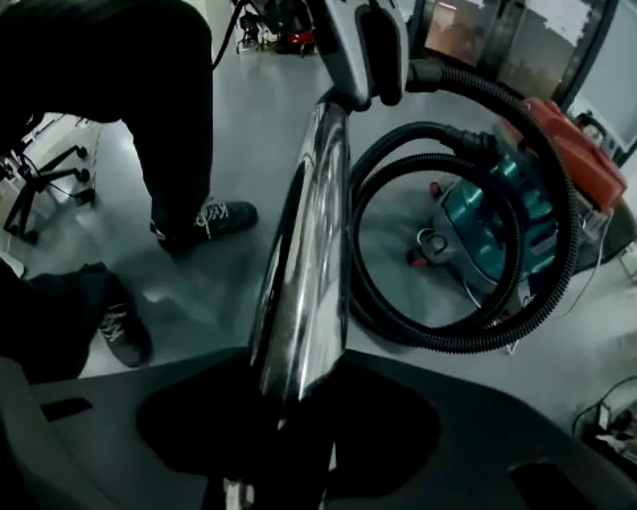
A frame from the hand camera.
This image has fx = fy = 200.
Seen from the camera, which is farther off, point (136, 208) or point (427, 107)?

Point (427, 107)

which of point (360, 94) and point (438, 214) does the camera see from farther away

Point (438, 214)

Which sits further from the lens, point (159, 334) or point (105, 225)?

Point (105, 225)

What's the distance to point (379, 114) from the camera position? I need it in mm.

996 mm

